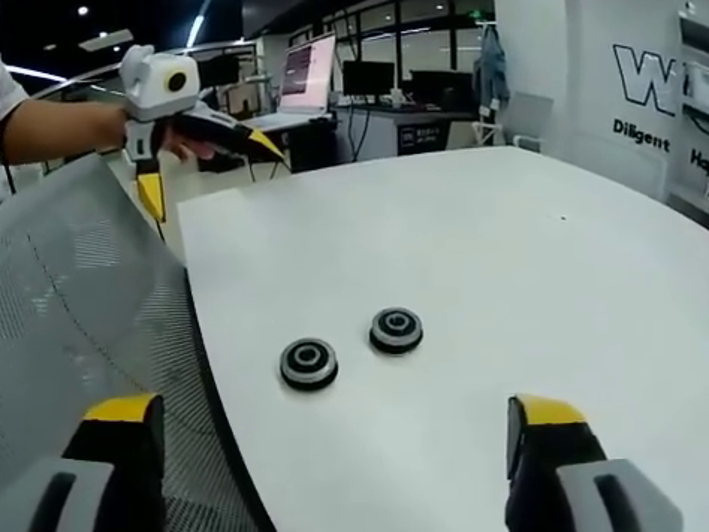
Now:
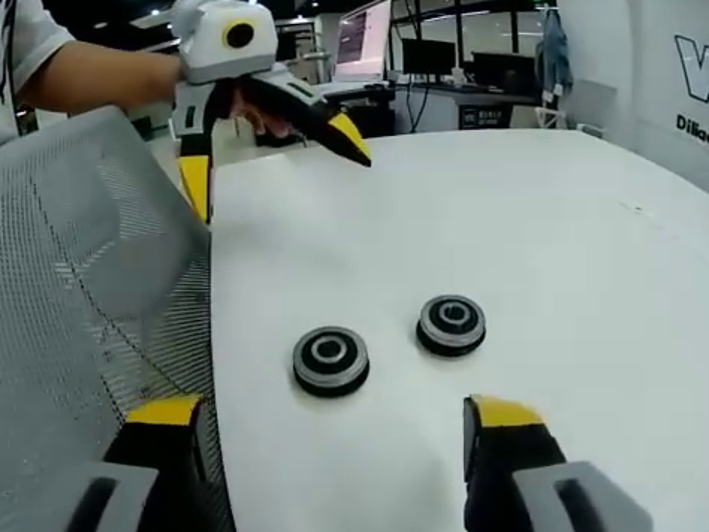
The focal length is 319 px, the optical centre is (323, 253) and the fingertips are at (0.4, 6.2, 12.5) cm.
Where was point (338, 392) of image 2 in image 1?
[317, 386]
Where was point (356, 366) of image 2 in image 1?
[329, 366]
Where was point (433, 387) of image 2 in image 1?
[387, 378]
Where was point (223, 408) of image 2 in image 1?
[231, 408]
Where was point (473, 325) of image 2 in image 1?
[412, 328]
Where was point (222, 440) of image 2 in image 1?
[235, 435]
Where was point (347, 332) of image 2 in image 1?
[320, 342]
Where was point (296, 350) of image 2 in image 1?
[283, 357]
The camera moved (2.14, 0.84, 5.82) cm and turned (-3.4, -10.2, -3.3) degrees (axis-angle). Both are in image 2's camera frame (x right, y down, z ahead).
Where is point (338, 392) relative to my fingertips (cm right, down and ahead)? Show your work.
Match in image 1: (317, 386)
Lens distortion: too large to triangulate
Depth by eye ≈ 16.0 cm
Right of the camera ≈ 0.8 cm
Down from the camera ≈ 7.5 cm
From the fingertips = (right, down, depth) - fingertips = (0.8, 7.5, 16.0) - (0.4, 6.2, 12.5) = (0.4, 1.3, 3.5) cm
Is that point where the fingertips would close? no
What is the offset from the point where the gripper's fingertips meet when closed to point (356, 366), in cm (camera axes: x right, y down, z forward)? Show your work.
Match in image 1: (329, 366)
Lens distortion: too large to triangulate
Depth by eye ≈ 16.2 cm
Right of the camera ≈ 1.8 cm
Down from the camera ≈ 6.1 cm
From the fingertips = (right, down, depth) - fingertips = (1.8, 6.1, 16.2) - (0.4, 6.2, 12.5) = (1.4, -0.1, 3.7) cm
Is that point where the fingertips would close? no
